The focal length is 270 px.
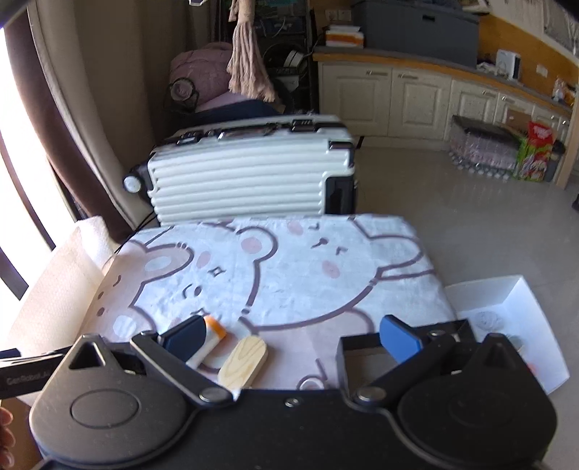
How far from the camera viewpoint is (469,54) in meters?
1.025

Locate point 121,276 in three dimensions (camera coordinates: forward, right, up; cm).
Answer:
(52.9, -40.4, -5.8)

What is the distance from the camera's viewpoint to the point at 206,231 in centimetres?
60.0

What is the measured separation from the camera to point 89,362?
0.065 meters

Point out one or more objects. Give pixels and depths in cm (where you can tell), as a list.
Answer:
- tube (210, 338)
- black open box (362, 353): 37.2 cm
- white tray (507, 318): 54.0 cm
- small tape ring (311, 383)

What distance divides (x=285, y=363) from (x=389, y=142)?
1.322 meters

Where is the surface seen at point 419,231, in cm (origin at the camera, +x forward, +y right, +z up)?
(84.1, 41.8, 6.5)

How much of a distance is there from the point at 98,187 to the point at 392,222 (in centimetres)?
70.2

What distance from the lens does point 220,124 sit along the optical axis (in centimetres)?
64.9

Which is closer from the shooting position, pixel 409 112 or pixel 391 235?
pixel 391 235

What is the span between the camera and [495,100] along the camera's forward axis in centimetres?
105.3

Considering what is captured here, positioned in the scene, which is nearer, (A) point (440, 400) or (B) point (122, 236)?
(A) point (440, 400)

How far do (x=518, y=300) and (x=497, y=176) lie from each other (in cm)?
97.1

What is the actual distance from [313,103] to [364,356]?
122.2 cm

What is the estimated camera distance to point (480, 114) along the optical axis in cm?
113.5

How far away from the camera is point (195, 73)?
1.983 feet

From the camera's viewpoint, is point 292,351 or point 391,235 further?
point 391,235

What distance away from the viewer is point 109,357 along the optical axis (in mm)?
62
